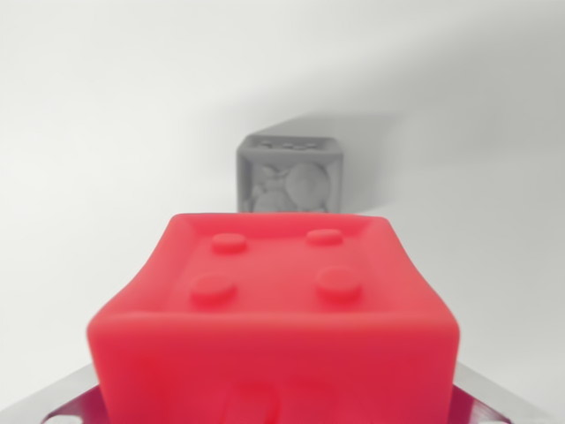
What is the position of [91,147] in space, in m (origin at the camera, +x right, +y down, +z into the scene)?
(-0.121, -0.041, 0.274)

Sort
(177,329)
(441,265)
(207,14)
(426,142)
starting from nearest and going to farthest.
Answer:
1. (177,329)
2. (207,14)
3. (426,142)
4. (441,265)

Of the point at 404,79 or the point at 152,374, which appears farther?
the point at 404,79

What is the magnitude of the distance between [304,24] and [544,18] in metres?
0.135

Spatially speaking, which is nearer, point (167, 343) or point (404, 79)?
point (167, 343)

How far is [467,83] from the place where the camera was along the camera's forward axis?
263 mm

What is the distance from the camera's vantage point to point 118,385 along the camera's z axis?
7.1 centimetres

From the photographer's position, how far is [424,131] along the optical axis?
27.1 centimetres

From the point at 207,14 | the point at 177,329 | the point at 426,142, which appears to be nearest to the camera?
the point at 177,329

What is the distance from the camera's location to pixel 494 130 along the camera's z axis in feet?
0.890

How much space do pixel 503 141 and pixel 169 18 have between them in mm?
209

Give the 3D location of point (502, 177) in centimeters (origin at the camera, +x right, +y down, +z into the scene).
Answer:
(13.3, -2.2, 28.0)

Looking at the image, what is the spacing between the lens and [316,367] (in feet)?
0.225

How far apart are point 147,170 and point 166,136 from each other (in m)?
0.025

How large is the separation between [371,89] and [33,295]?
0.258 m

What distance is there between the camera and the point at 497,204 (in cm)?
28.5

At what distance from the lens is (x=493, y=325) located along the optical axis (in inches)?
12.21

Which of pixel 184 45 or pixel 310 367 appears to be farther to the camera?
pixel 184 45

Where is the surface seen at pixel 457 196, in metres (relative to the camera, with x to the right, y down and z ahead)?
(0.106, -0.011, 0.284)

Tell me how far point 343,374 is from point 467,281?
25.7cm

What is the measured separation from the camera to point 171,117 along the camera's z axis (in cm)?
26.9

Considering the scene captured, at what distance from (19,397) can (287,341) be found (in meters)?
0.346

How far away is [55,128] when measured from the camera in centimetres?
27.1
